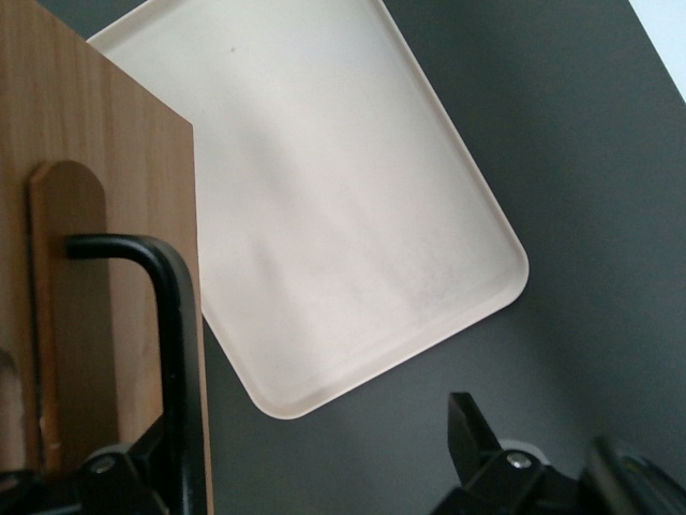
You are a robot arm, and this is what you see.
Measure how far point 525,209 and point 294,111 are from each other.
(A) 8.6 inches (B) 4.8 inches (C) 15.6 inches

A

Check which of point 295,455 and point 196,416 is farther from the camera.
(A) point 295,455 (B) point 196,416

A

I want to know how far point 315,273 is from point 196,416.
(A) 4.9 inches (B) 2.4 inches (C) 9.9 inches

C

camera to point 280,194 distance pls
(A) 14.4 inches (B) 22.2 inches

A

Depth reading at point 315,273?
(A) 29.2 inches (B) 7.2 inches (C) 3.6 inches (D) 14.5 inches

D

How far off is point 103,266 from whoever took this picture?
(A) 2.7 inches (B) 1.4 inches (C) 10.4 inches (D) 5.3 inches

D

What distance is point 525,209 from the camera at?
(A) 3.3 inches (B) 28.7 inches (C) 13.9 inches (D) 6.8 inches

C

